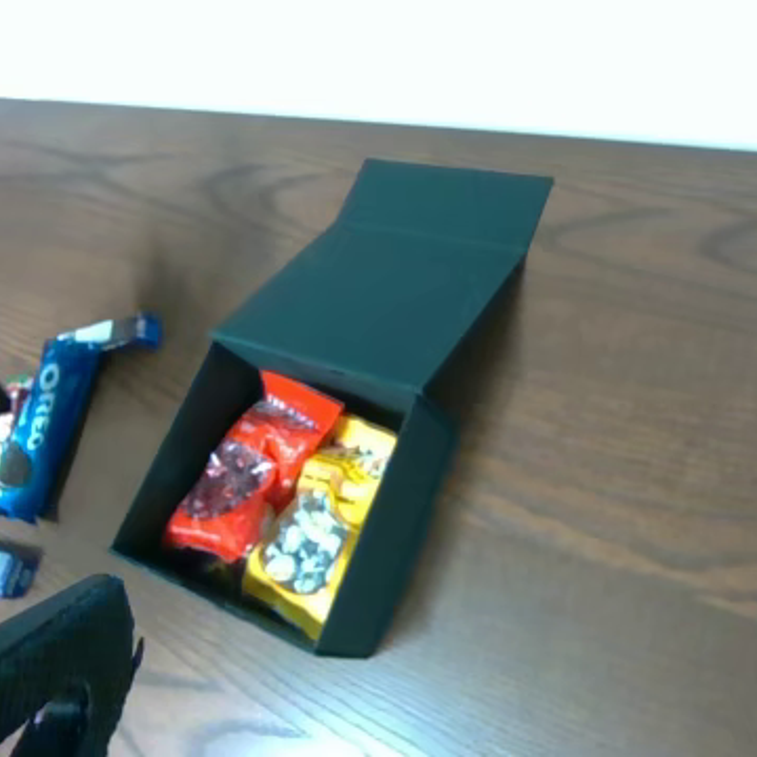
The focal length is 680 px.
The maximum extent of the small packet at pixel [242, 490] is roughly 13.9 cm.
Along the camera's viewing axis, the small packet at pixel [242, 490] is 50.3 cm out.
